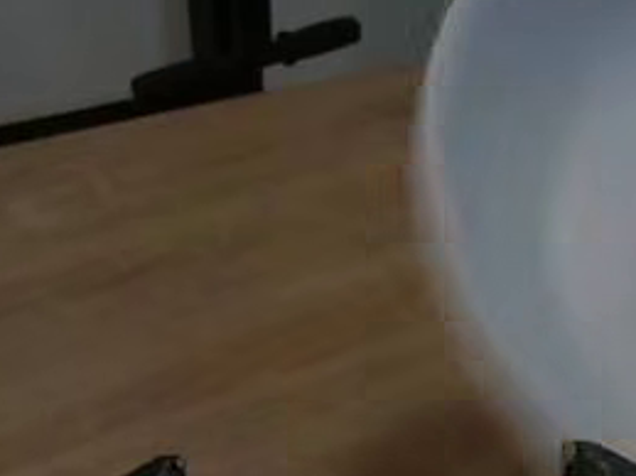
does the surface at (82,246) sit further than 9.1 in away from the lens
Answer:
yes
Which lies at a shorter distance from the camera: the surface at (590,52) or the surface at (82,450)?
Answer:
surface at (590,52)
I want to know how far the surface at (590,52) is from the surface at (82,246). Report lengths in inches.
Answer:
10.8
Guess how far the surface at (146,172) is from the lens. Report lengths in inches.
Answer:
19.4
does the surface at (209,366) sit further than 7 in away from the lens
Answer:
yes
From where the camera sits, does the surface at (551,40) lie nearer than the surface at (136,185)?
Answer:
yes
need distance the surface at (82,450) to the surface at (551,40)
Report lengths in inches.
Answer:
8.0
